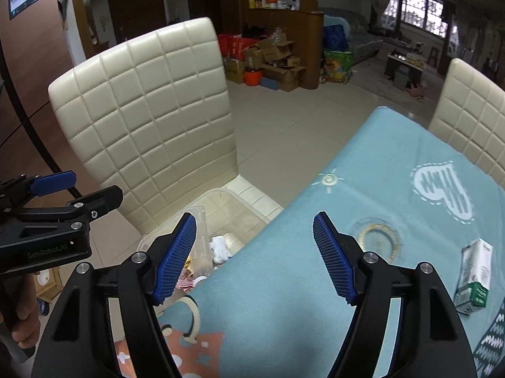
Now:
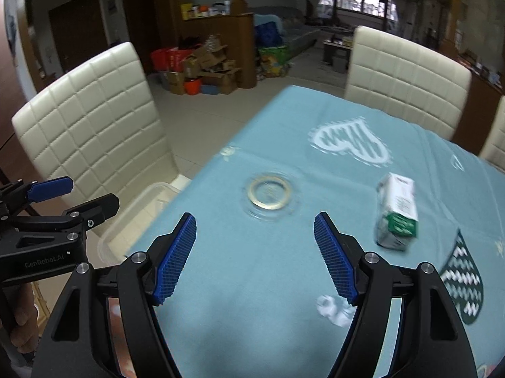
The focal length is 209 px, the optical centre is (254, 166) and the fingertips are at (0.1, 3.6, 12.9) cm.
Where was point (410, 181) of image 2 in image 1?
[491, 248]
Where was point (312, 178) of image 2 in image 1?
[413, 230]
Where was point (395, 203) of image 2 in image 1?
[479, 272]
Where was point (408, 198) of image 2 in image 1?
[487, 266]
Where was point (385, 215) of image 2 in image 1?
[468, 282]
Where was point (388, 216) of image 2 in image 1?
[471, 284]
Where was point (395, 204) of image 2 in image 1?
[479, 273]
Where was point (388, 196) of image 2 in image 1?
[476, 263]
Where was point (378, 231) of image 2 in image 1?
[457, 295]
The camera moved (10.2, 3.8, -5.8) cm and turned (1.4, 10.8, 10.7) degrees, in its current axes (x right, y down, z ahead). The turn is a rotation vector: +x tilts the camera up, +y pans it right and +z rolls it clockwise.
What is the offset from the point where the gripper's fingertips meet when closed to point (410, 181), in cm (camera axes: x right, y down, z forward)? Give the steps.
In image 1: (491, 248)
Lens distortion: too large to triangulate
Estimated depth ≈ 24.1 cm
Right of the camera ≈ 22.9 cm
Down from the camera ≈ 2.2 cm
Offset = (right, down, depth) - fingertips = (22.9, 2.2, 24.1) - (0.1, 3.6, 12.9) = (22.8, -1.4, 11.2) cm
Between the fingers? no
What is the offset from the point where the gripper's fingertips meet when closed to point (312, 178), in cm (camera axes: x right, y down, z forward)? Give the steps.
In image 1: (413, 230)
Lens distortion: too large to triangulate
Estimated depth ≈ 30.6 cm
Right of the camera ≈ 8.7 cm
Down from the camera ≈ 1.9 cm
Offset = (right, down, depth) - fingertips = (8.7, 1.9, 30.6) - (0.1, 3.6, 12.9) = (8.6, -1.7, 17.7) cm
Between the fingers? no
